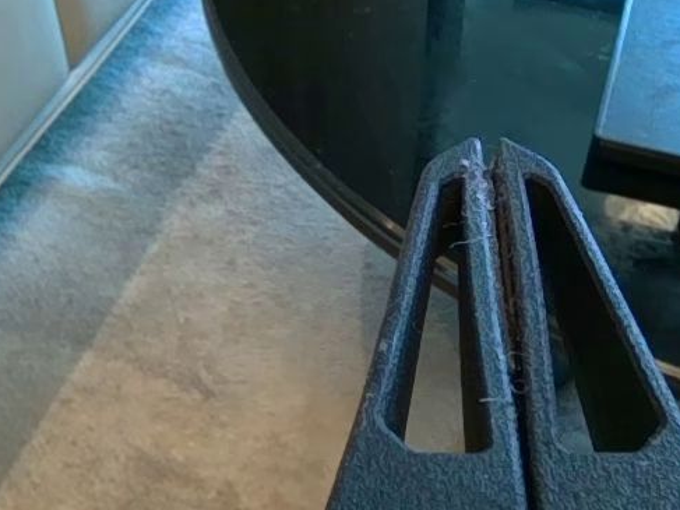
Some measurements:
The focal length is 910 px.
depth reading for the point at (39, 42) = 39 in.
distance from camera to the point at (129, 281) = 41 in.
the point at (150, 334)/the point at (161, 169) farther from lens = The point at (161, 169).
